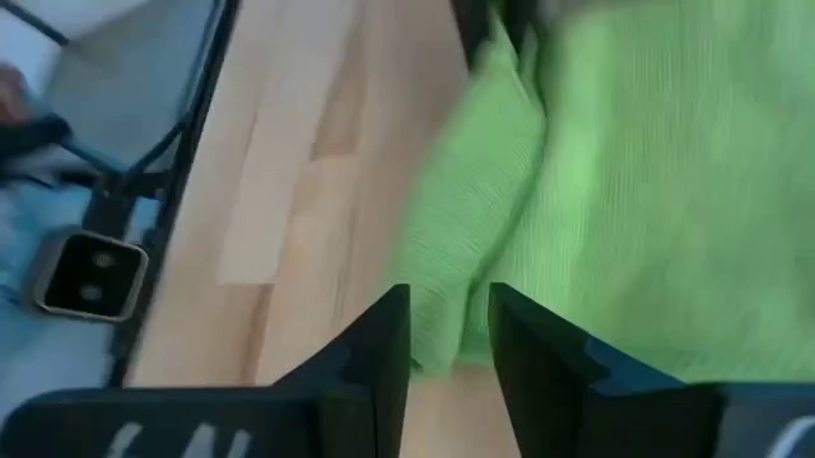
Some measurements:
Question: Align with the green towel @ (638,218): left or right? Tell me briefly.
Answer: Right!

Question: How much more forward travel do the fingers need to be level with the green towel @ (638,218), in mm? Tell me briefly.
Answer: Estimated 41 mm.

